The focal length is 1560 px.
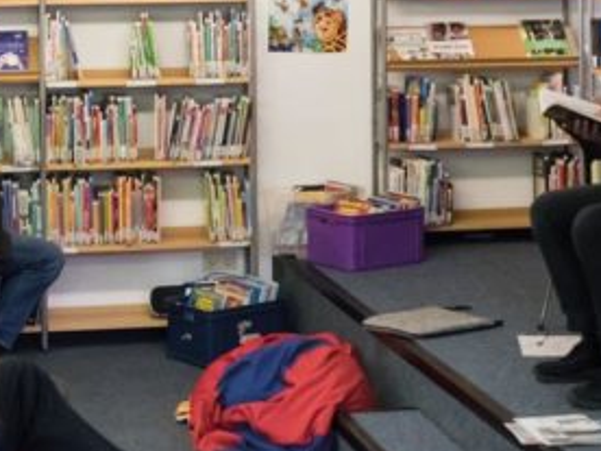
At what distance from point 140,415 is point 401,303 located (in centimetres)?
113

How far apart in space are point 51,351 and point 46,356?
84 millimetres

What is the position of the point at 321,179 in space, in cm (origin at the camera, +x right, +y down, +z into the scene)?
(10, -22, 754)

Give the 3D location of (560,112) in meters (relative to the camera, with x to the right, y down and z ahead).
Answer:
(0.86, -0.37, 5.22)

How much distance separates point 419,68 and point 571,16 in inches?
32.4

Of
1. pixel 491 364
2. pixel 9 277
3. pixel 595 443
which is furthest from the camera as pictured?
pixel 9 277

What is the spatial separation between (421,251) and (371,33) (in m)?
1.10

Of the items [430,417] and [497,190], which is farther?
[497,190]

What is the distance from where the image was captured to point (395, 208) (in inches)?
278

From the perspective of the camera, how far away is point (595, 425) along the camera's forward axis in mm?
4487

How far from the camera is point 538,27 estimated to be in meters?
7.63

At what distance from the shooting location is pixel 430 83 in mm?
7458

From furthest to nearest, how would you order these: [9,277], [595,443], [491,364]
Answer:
[9,277], [491,364], [595,443]

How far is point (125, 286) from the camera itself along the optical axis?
7462mm

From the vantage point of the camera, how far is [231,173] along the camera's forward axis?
7.42 m

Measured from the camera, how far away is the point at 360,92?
7494 millimetres

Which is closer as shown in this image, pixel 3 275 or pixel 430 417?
pixel 430 417

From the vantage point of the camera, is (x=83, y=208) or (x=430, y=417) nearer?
(x=430, y=417)

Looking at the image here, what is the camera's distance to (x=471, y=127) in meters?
7.47

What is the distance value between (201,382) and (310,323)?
1.18m

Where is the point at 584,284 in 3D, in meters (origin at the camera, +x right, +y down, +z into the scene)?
(0.93, 0.19, 5.14)

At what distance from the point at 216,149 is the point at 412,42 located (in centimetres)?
108

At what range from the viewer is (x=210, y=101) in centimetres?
736
